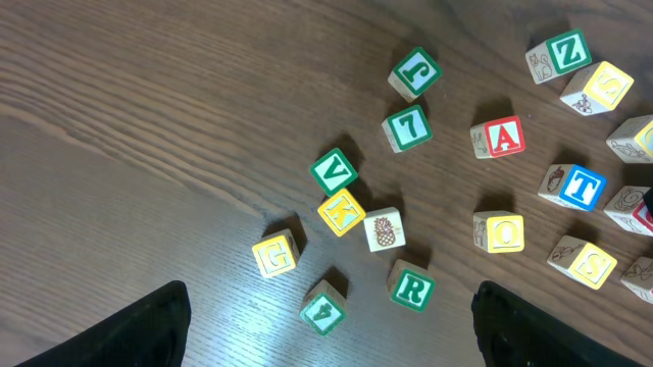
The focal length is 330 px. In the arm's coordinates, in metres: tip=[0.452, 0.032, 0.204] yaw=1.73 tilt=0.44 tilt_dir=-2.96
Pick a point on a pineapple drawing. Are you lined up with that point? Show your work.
Pineapple drawing: pixel (386, 239)
Going straight down, the gripper lands at: (329, 221)
Error right in the picture ≈ 0.047 m
Error up in the picture ≈ -0.015 m
Picture right, in the arm's axes = (cos(yaw), sin(yaw)) = (cos(1.73), sin(1.73)) = (-0.159, 0.987)
Picture up, in the arm's axes = (-sin(yaw), cos(yaw)) = (-0.987, -0.159)
Move = error right * picture right + error up * picture up = 0.047 * (-0.159, 0.987) + (-0.015) * (-0.987, -0.159) = (0.007, 0.049) m
Goal = tip + move = (0.452, 0.032) + (0.007, 0.049) = (0.459, 0.081) m
Length of the move = sqrt(0.007^2 + 0.049^2) = 0.049 m
Lined up (within 0.02 m)? 0.049 >= 0.02, so no
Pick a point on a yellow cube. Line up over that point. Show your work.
Yellow cube: pixel (341, 212)
Going straight down, the gripper lands at: (329, 221)
Error right in the picture ≈ 0.010 m
Error up in the picture ≈ 0.007 m
Picture right, in the arm's axes = (cos(yaw), sin(yaw)) = (cos(1.73), sin(1.73)) = (-0.159, 0.987)
Picture up, in the arm's axes = (-sin(yaw), cos(yaw)) = (-0.987, -0.159)
Move = error right * picture right + error up * picture up = 0.010 * (-0.159, 0.987) + 0.007 * (-0.987, -0.159) = (-0.008, 0.009) m
Goal = tip + move = (0.452, 0.032) + (-0.008, 0.009) = (0.444, 0.041) m
Length of the move = sqrt((-0.008)^2 + 0.009^2) = 0.012 m
Lined up to begin with (within 0.02 m)? 0.012 < 0.02, so yes
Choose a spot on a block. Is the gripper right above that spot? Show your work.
Block: pixel (576, 258)
Going straight down, the gripper lands at: (329, 221)
Error right in the picture ≈ 0.205 m
Error up in the picture ≈ -0.028 m
Picture right, in the arm's axes = (cos(yaw), sin(yaw)) = (cos(1.73), sin(1.73)) = (-0.159, 0.987)
Picture up, in the arm's axes = (-sin(yaw), cos(yaw)) = (-0.987, -0.159)
Move = error right * picture right + error up * picture up = 0.205 * (-0.159, 0.987) + (-0.028) * (-0.987, -0.159) = (-0.005, 0.207) m
Goal = tip + move = (0.452, 0.032) + (-0.005, 0.207) = (0.447, 0.239) m
Length of the move = sqrt((-0.005)^2 + 0.207^2) = 0.207 m
Lined up (within 0.02 m)? 0.207 >= 0.02, so no
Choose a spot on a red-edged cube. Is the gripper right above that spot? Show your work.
Red-edged cube: pixel (497, 136)
Going straight down, the gripper lands at: (329, 221)
Error right in the picture ≈ 0.136 m
Error up in the picture ≈ 0.072 m
Picture right, in the arm's axes = (cos(yaw), sin(yaw)) = (cos(1.73), sin(1.73)) = (-0.159, 0.987)
Picture up, in the arm's axes = (-sin(yaw), cos(yaw)) = (-0.987, -0.159)
Move = error right * picture right + error up * picture up = 0.136 * (-0.159, 0.987) + 0.072 * (-0.987, -0.159) = (-0.093, 0.123) m
Goal = tip + move = (0.452, 0.032) + (-0.093, 0.123) = (0.359, 0.155) m
Length of the move = sqrt((-0.093)^2 + 0.123^2) = 0.154 m
Lined up (within 0.02 m)? 0.154 >= 0.02, so no
